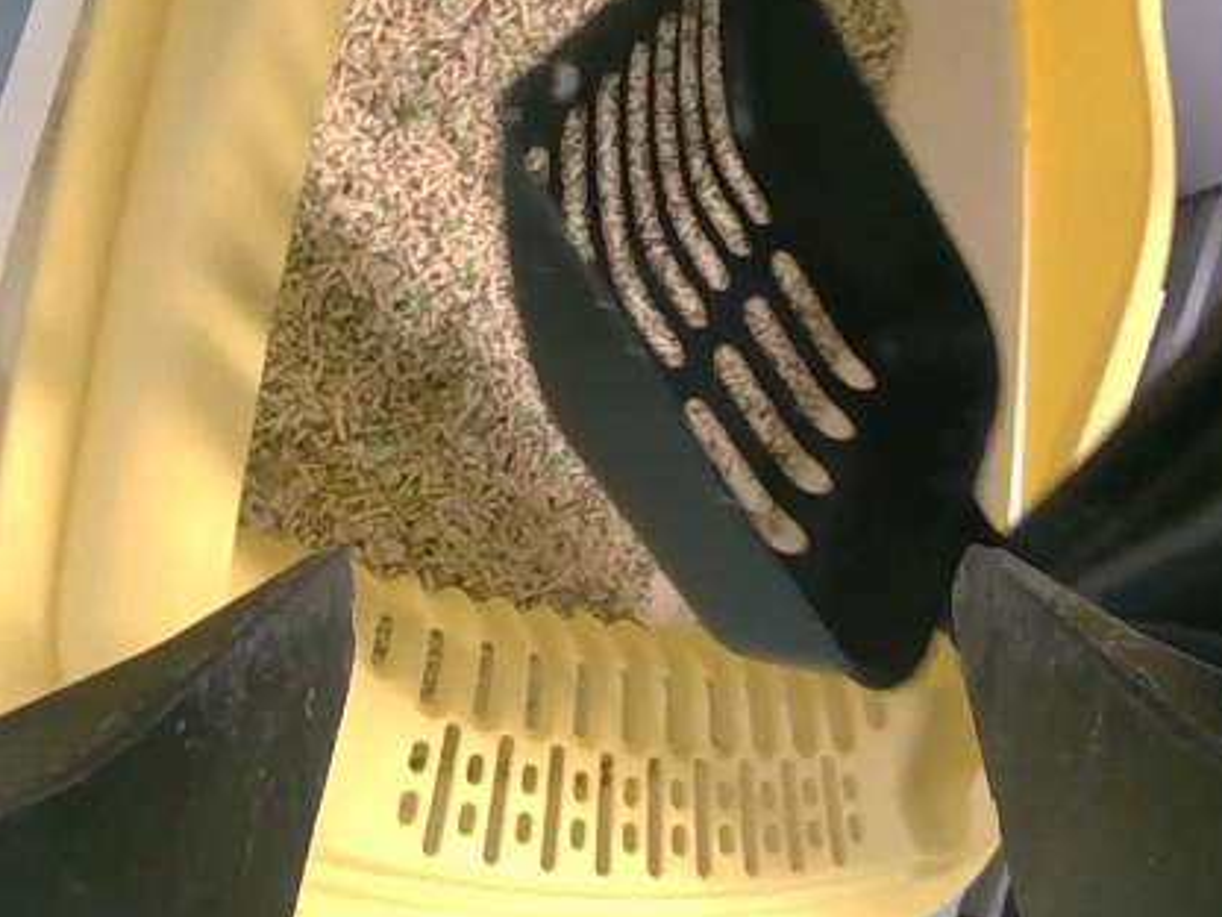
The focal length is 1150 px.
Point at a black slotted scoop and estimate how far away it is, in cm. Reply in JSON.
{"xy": [756, 318], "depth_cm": 21.3}
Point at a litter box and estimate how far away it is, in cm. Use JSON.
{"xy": [574, 795], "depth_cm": 24.9}
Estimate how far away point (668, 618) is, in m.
0.36
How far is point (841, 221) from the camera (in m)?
0.23
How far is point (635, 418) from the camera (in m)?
0.16
